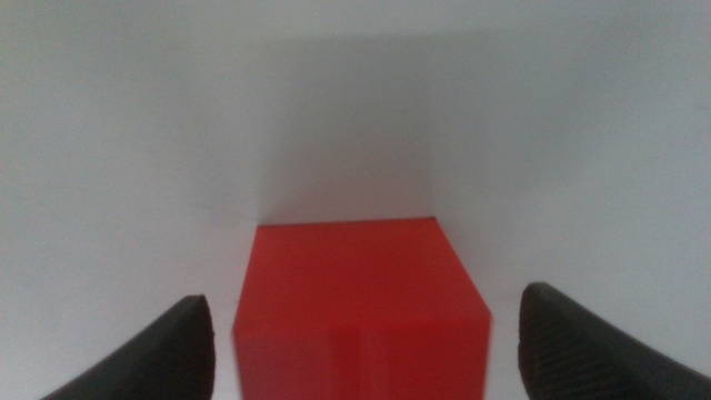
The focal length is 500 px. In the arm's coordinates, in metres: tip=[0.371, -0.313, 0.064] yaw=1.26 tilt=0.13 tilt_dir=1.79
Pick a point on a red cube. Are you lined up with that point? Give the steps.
Red cube: pixel (363, 318)
Spot straight below the gripper: (376, 323)
Offset right in the picture ≈ -0.005 m
Offset up in the picture ≈ 0.008 m
Picture right, in the arm's axes = (cos(yaw), sin(yaw)) = (cos(1.26), sin(1.26)) = (0.306, 0.952)
Picture up, in the arm's axes = (-sin(yaw), cos(yaw)) = (-0.952, 0.306)
Move = offset right * picture right + offset up * picture up = -0.005 * (0.306, 0.952) + 0.008 * (-0.952, 0.306) = (-0.009, -0.002) m
New position = tip + move = (0.371, -0.313) + (-0.009, -0.002) = (0.362, -0.315) m
Length of the move = sqrt((-0.009)^2 + (-0.002)^2) = 0.009 m
Lined up (within 0.02 m)? 0.009 < 0.02, so yes
